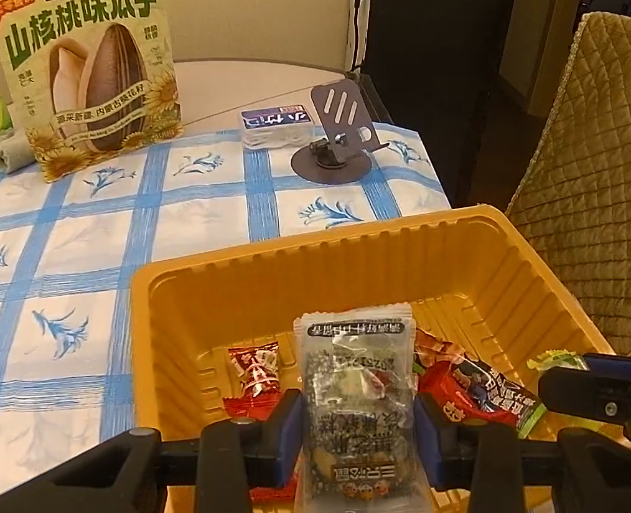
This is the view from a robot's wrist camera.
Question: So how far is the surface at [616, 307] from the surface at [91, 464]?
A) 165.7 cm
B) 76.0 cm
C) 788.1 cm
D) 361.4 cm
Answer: B) 76.0 cm

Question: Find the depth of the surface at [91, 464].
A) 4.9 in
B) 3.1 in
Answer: B) 3.1 in

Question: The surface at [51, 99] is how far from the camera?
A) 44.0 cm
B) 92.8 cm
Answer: A) 44.0 cm

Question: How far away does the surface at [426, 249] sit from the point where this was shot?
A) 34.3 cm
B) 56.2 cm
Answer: A) 34.3 cm

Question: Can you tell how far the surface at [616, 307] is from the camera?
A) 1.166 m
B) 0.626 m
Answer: B) 0.626 m

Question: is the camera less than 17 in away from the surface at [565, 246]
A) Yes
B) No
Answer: B) No

